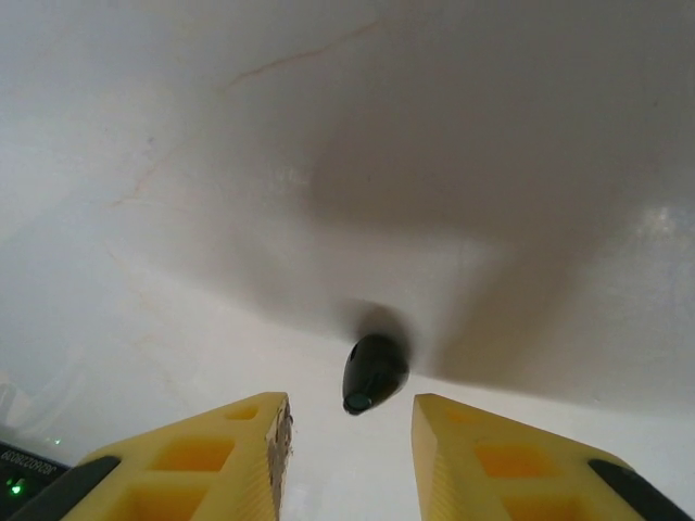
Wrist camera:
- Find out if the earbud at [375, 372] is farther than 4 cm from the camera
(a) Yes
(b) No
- a
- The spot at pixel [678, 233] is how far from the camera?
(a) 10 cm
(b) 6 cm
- b
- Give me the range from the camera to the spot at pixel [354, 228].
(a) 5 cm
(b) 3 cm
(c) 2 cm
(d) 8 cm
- d
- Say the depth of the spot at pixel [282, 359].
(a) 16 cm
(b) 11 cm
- b
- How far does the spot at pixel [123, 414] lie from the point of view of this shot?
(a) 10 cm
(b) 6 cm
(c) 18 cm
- c
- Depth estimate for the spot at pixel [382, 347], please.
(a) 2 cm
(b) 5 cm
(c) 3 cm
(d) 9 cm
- d
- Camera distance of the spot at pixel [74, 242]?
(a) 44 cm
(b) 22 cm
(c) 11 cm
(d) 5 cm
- c
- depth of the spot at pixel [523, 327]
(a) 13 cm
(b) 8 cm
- b
